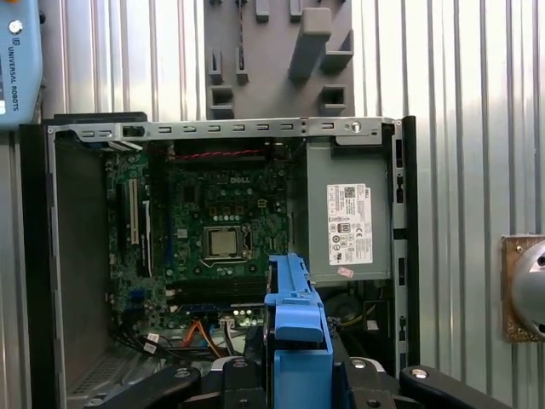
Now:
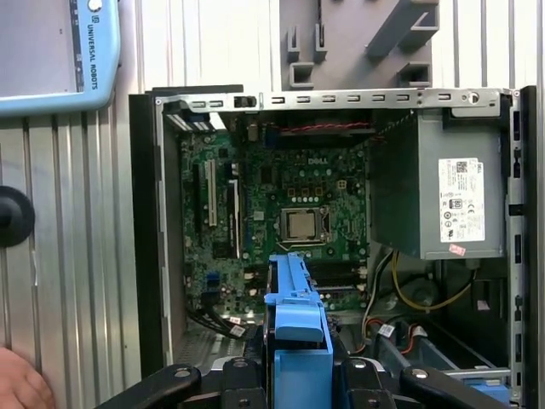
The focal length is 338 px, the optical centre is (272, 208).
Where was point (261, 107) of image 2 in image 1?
[149, 137]
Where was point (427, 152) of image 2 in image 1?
[316, 178]
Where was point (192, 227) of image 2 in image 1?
[116, 245]
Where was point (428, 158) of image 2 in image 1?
[317, 183]
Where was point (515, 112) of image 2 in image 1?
[397, 141]
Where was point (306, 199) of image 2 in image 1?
[227, 218]
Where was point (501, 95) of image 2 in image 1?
[383, 124]
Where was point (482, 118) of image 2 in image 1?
[365, 146]
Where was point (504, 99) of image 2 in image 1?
[386, 128]
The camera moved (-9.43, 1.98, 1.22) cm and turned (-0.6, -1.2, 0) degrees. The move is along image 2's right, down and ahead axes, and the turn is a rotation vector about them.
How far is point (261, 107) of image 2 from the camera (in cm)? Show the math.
In image 1: (149, 137)
Lens distortion: small
Corrected for the turn = (149, 137) rotated by (0.6, 1.2, 0) degrees = (157, 134)
Shift in x = 157 - 261 = -104 px
Pixels from centre = 157 - 272 = -115 px
Depth = (focal length * move right - pixels from centre * move ahead) / shift = (338 * (-9.43) - (-115) * 1.22) / (-104) = (-3187.34 - (-140.3)) / (-104) = -3047.04 / (-104) = 29.3 cm
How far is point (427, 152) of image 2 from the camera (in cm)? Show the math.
In image 1: (316, 178)
Lens distortion: small
Corrected for the turn = (316, 178) rotated by (0.6, 1.2, 0) degrees = (323, 174)
Shift in x = 323 - 427 = -104 px
Pixels from centre = 323 - 272 = 51 px
Depth = (focal length * move right - pixels from centre * move ahead) / shift = (338 * (-9.43) - 51 * 1.22) / (-104) = (-3187.34 - 62.22) / (-104) = -3249.56 / (-104) = 31.2 cm
